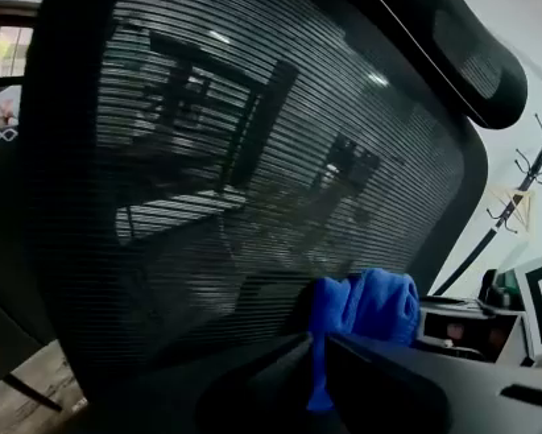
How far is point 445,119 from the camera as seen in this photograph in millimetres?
181

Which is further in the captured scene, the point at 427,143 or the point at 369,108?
the point at 427,143

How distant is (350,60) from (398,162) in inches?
4.65

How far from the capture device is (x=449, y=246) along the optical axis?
0.812 ft

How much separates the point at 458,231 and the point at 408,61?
27.7 centimetres

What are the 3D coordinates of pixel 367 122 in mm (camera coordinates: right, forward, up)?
(83, 159, 89)

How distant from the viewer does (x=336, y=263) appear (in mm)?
207

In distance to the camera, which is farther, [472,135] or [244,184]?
[472,135]

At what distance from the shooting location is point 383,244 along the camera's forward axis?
225mm

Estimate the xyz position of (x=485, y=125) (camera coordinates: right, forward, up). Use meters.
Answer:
(0.276, 0.162, 0.136)

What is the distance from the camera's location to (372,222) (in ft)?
0.672

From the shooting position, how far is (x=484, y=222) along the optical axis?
2.646 ft

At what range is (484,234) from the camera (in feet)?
2.578

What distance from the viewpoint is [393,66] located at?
14.2cm

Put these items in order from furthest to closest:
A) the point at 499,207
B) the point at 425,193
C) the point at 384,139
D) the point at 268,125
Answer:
1. the point at 499,207
2. the point at 425,193
3. the point at 384,139
4. the point at 268,125

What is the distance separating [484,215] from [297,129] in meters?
1.455

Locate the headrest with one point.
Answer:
(426,8)
